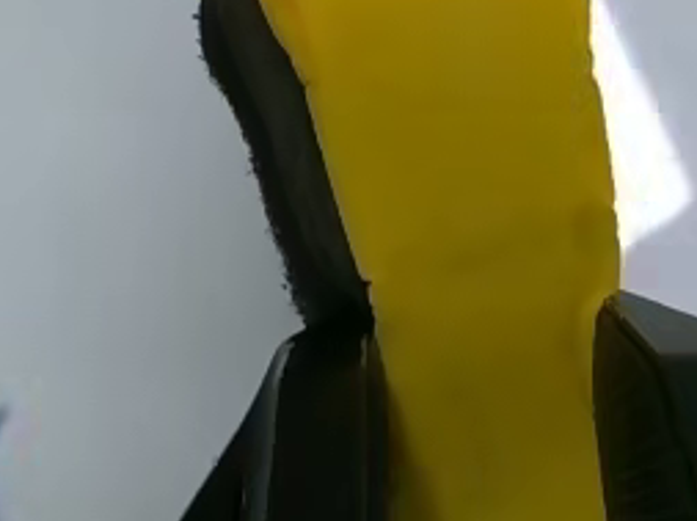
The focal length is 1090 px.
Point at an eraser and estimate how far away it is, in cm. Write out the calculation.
Location: (436, 277)
Edges: (281, 248), (616, 220)
Apparent size = √((616 − 281)² + (248 − 220)²) = 336 px
Actual size ≈ 3.1 cm
Depth = focal length × actual size / apparent size = 1090 × 3.1 / 336 = 10.1 cm
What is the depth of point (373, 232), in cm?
9.5
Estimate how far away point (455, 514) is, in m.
0.098
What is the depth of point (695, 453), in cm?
7.3
